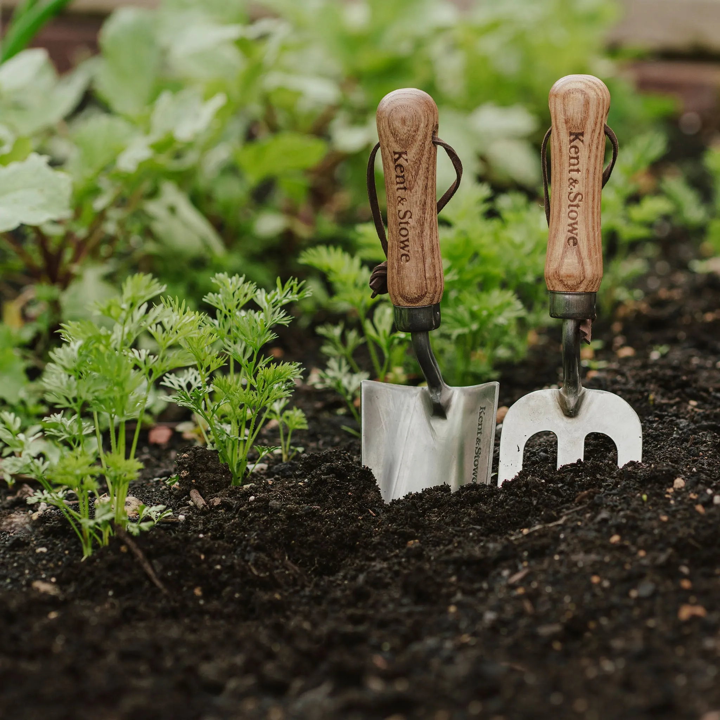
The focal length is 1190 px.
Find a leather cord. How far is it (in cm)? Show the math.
Location: (378, 217)
Edges: (372, 296), (438, 138)
Apparent size = sqrt((438 - 372)**2 + (296 - 138)**2) = 171 px
Actual size ~ 10.2 cm
Distance = focal length * actual size / apparent size = 1190 * 10.2 / 171 = 71.0 cm
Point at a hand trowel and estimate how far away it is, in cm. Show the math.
Location: (416, 293)
Edges: (405, 91), (430, 486)
Apparent size = sqrt((430 - 405)**2 + (486 - 91)**2) = 396 px
Actual size ~ 23.8 cm
Distance = focal length * actual size / apparent size = 1190 * 23.8 / 396 = 71.5 cm
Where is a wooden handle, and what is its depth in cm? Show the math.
Location: (410, 198)
Edges: (405, 90), (416, 306)
Apparent size = sqrt((416 - 405)**2 + (306 - 90)**2) = 216 px
Actual size ~ 12.2 cm
Distance = focal length * actual size / apparent size = 1190 * 12.2 / 216 = 67.2 cm
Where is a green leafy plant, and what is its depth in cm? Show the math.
Location: (242, 364)
Edges: (233, 483), (252, 283)
Apparent size = sqrt((252 - 233)**2 + (483 - 283)**2) = 201 px
Actual size ~ 11.5 cm
Distance = focal length * actual size / apparent size = 1190 * 11.5 / 201 = 68.1 cm
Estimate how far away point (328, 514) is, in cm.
68.3
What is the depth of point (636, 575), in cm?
59.8
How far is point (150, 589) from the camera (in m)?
0.625
